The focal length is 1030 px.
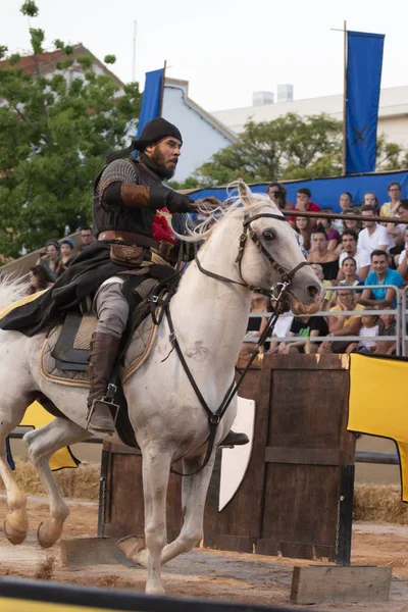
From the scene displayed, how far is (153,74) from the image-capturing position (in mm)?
20422

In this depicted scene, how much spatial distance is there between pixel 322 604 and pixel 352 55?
460 inches

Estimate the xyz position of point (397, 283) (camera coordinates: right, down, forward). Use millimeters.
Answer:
(2274, -270, 12094)

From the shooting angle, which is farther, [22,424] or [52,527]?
[22,424]

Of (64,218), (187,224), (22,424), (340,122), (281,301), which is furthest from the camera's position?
(340,122)

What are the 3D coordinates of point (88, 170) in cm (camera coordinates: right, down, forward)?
(-357, -417, 3172)

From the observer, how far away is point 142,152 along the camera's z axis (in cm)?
744

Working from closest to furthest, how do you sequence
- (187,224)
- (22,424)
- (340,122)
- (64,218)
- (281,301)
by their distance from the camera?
(281,301), (187,224), (22,424), (64,218), (340,122)

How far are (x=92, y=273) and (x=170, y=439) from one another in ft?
4.64

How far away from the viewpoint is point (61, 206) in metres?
30.9

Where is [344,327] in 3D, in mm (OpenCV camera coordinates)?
(1629, 255, 11945)

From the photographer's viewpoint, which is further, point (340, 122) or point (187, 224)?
point (340, 122)

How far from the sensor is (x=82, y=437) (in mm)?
7992

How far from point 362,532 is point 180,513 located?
8.50 feet

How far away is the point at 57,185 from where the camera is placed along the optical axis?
104ft

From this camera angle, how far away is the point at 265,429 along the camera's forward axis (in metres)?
8.52

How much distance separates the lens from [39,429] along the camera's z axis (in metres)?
7.98

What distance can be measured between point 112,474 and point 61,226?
2282 cm

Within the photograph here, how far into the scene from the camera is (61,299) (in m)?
7.30

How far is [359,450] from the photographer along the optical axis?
12375mm

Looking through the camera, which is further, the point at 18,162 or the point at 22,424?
the point at 18,162

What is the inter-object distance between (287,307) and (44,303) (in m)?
1.86

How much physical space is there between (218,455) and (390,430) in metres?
1.68
